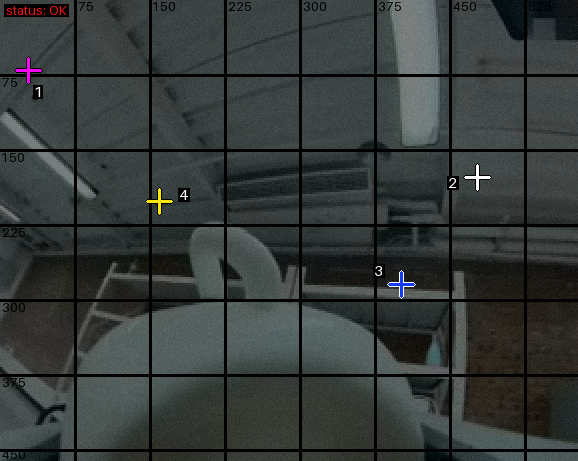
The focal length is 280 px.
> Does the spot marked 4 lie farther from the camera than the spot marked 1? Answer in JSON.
{"answer": true}
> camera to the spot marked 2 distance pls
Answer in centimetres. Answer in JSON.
{"answer_cm": 198}
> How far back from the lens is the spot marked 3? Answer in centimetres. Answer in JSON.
{"answer_cm": 220}
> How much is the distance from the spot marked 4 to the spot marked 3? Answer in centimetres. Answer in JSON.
{"answer_cm": 264}
